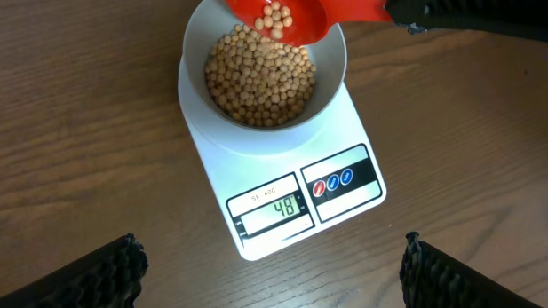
Measured in 3D, the distance from pixel (x=59, y=294) to pixel (x=361, y=125) is 256 mm.
Of the pair pixel (x=59, y=294) and pixel (x=505, y=92), the one farther out is pixel (x=505, y=92).
Relative to the camera, pixel (x=361, y=125) sits at a depth of 276 mm.
Pixel (x=488, y=276) has a depth from the camera of 296 mm.
